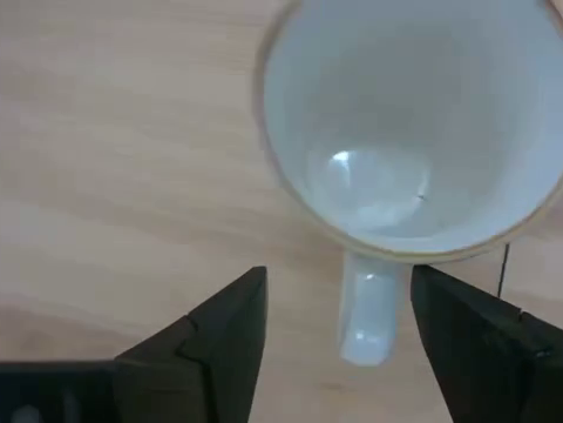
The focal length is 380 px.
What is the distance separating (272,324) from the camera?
264mm

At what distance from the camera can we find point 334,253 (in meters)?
0.26

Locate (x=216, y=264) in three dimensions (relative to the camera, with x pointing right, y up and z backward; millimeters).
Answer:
(-45, -38, -271)

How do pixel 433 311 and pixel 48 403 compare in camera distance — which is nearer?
pixel 48 403

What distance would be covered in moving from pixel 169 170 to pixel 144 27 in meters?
0.11

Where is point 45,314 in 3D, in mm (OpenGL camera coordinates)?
(-170, -74, -281)

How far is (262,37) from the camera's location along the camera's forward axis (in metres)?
0.28

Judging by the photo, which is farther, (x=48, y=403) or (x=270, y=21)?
(x=270, y=21)

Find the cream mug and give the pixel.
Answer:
[425,123]

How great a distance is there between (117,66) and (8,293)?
184mm

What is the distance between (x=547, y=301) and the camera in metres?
0.24

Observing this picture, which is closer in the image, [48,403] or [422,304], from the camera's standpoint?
[48,403]

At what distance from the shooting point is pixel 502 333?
0.06 m

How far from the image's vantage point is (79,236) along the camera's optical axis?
0.928 feet

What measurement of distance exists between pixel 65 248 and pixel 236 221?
0.417 ft

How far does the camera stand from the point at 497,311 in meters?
0.07

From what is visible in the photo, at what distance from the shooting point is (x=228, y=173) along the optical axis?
10.84 inches
